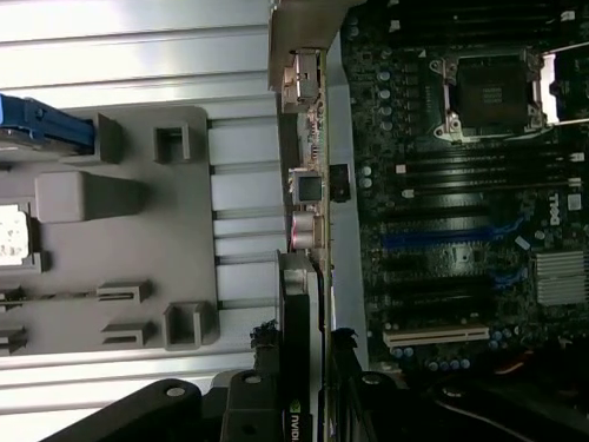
Does the point at (246, 238) appear deeper in the image than the gpu seen at (303, 185)? Write 1 for yes and 0 for no. 1
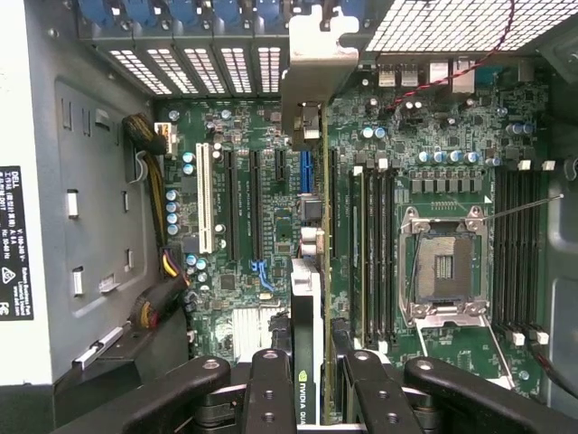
Does the gpu seen at (307, 308) appear deeper in the image than the point at (388, 275)? Write 1 for yes and 0 for no. 0
